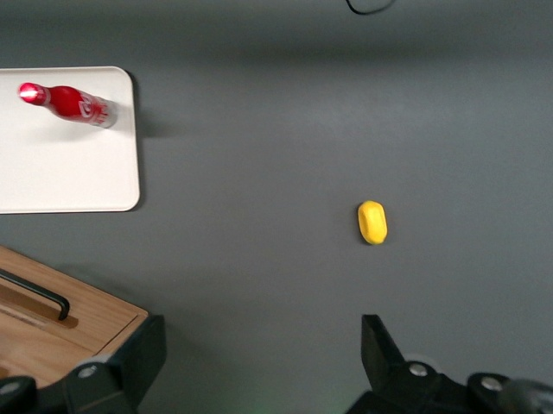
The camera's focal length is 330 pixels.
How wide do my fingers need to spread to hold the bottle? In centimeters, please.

~5cm

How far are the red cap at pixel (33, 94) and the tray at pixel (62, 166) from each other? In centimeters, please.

~22cm

